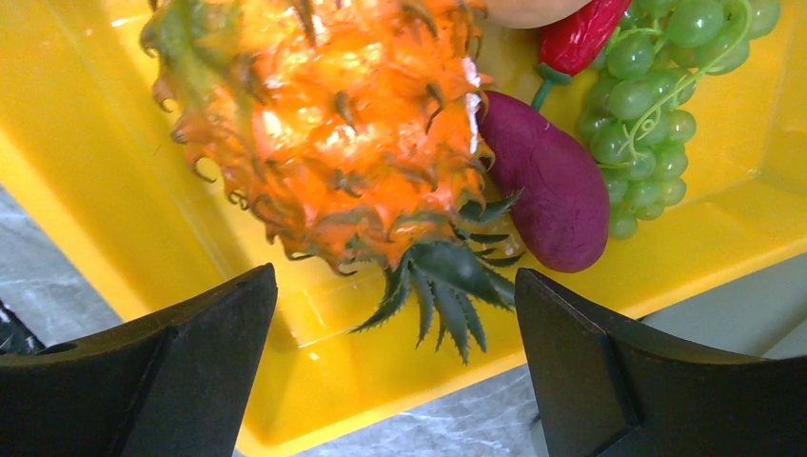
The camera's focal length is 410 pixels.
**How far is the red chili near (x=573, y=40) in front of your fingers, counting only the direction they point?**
9.1cm.

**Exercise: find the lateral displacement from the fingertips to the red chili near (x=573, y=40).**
Right 7.4cm.

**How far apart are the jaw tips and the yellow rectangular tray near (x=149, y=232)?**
10.2cm.

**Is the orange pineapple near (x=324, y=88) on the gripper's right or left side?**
Left.

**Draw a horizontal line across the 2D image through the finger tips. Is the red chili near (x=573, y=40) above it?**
Yes.

